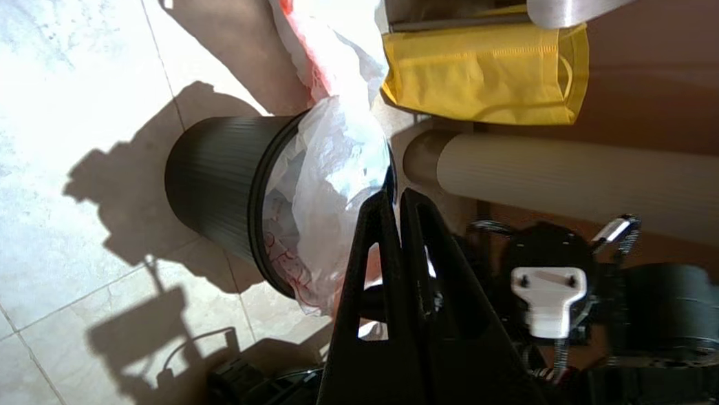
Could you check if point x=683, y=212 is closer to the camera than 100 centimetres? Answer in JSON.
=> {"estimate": true}
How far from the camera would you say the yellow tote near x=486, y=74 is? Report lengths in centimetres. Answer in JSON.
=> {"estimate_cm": 83}
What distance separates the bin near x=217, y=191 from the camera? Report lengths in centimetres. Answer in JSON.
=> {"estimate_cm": 54}
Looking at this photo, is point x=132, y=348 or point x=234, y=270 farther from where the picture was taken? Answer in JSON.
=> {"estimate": "point x=234, y=270"}
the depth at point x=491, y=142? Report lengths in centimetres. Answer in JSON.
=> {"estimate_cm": 98}
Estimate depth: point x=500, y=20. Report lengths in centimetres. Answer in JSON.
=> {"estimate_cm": 81}
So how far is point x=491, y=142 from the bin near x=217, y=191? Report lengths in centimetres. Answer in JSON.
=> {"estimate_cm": 65}
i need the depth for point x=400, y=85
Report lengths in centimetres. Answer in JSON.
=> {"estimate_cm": 95}
